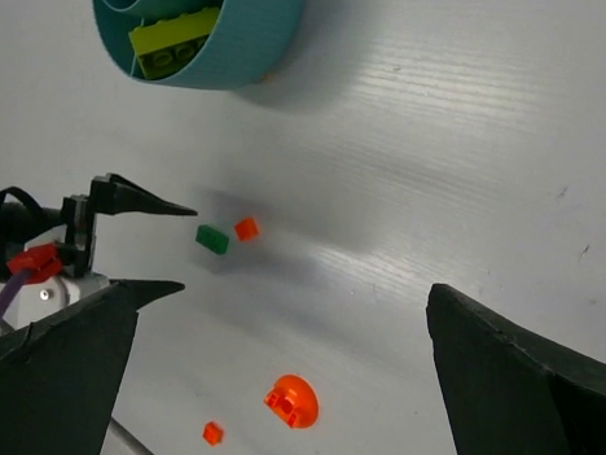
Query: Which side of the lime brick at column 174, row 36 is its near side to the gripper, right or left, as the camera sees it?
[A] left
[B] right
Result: [B] right
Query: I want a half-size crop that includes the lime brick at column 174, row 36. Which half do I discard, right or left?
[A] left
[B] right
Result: [B] right
